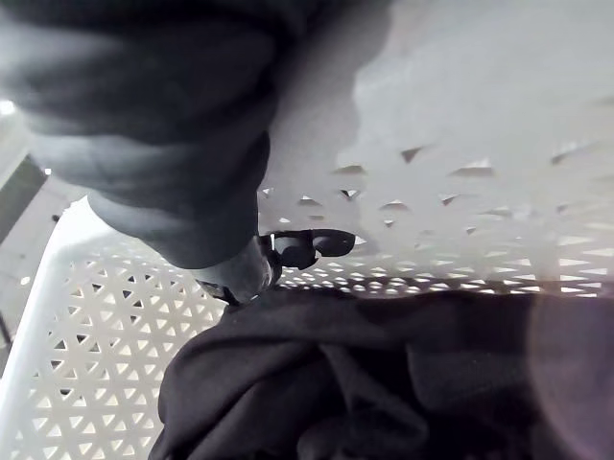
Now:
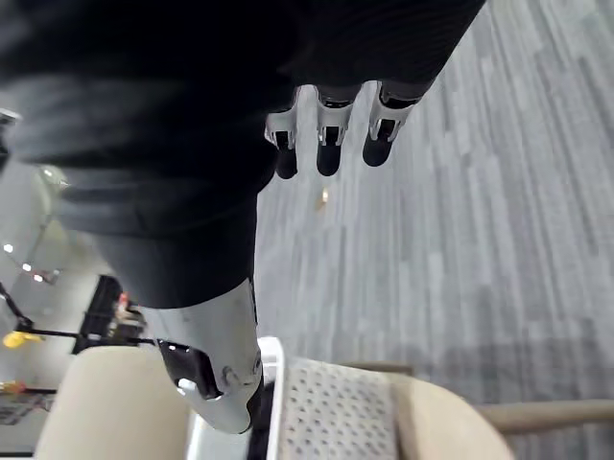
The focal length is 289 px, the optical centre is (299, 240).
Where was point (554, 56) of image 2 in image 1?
out of view
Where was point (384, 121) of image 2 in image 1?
moved
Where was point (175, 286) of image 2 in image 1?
on the gripper
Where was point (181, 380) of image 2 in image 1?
moved
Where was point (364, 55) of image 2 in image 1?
moved
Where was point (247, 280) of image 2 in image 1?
on the gripper
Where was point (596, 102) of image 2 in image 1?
out of view
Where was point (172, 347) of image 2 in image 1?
on the gripper
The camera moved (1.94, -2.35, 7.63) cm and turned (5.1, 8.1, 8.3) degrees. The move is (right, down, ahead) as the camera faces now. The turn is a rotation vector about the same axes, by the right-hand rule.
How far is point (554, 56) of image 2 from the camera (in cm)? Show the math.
Match in image 1: out of view, so can't triangulate
Estimated depth ≈ 68.6 cm
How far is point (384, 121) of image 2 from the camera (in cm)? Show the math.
Match in image 1: it moved, so can't triangulate
Estimated depth ≈ 14.2 cm
